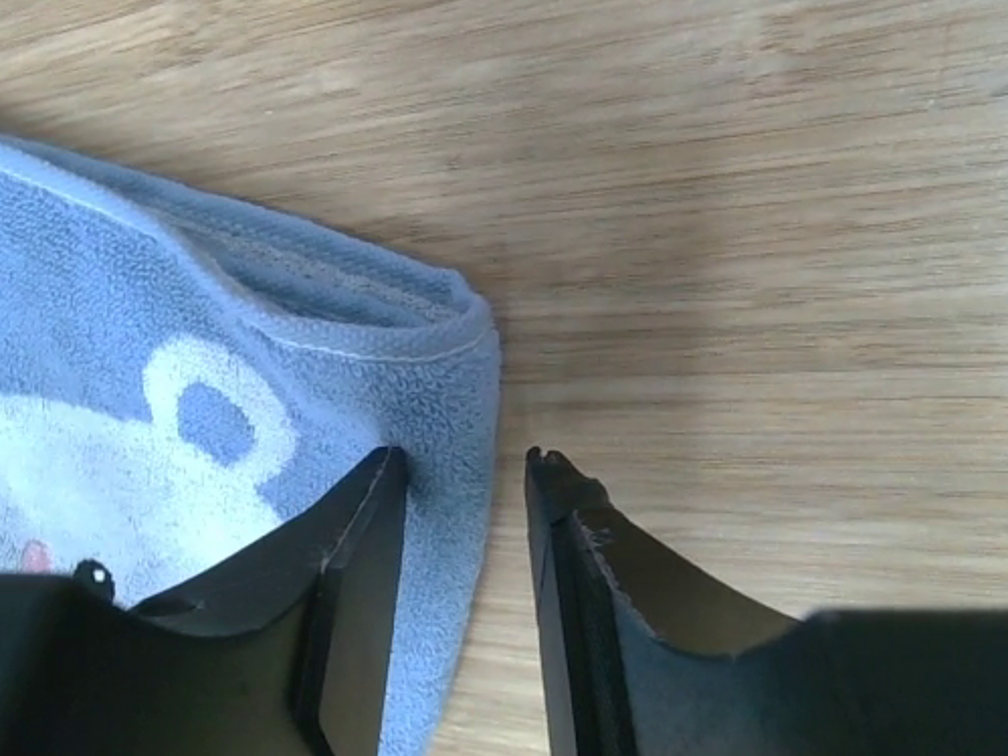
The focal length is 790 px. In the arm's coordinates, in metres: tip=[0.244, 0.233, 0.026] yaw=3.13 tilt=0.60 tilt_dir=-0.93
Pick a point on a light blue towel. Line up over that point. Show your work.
Light blue towel: at (122, 368)
Spot straight below the gripper: (462, 474)
Offset right in the image ≈ -0.079 m
Offset up in the image ≈ 0.010 m
Image right, in the arm's axes = (cos(yaw), sin(yaw)) = (cos(3.13), sin(3.13)) = (-1.000, 0.012)
Image up, in the arm's axes = (-sin(yaw), cos(yaw)) = (-0.012, -1.000)
Move = offset right * image right + offset up * image up = -0.079 * (-1.000, 0.012) + 0.010 * (-0.012, -1.000) = (0.079, -0.011) m
Goal = tip + move = (0.244, 0.233) + (0.079, -0.011) = (0.323, 0.222) m
Distance to move = sqrt(0.079^2 + (-0.011)^2) = 0.080 m
Lined up to begin with (within 0.02 m)? 0.080 >= 0.02, so no
